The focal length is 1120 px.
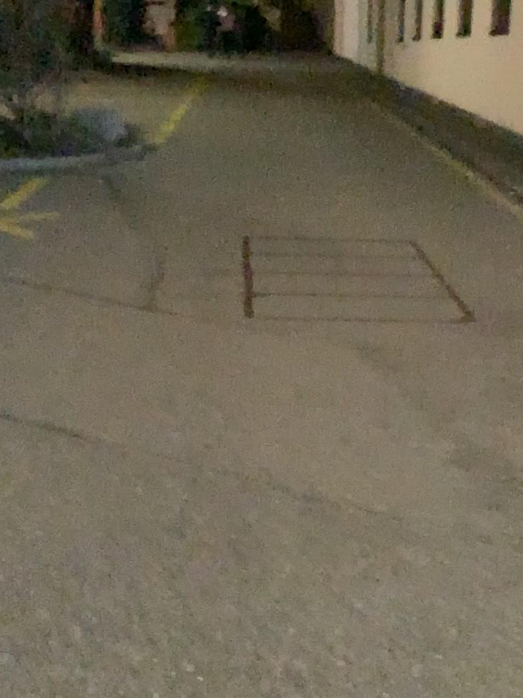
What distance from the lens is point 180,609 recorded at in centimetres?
278

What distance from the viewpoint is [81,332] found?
506cm

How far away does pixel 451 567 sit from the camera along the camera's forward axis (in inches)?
119

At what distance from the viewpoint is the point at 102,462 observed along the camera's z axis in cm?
367

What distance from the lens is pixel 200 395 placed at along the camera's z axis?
4.35 metres

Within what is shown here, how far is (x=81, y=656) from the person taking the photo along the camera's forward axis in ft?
8.43

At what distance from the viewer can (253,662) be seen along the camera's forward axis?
101 inches

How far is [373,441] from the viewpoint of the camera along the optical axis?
12.9 feet

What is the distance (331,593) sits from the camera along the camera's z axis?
2.87 metres
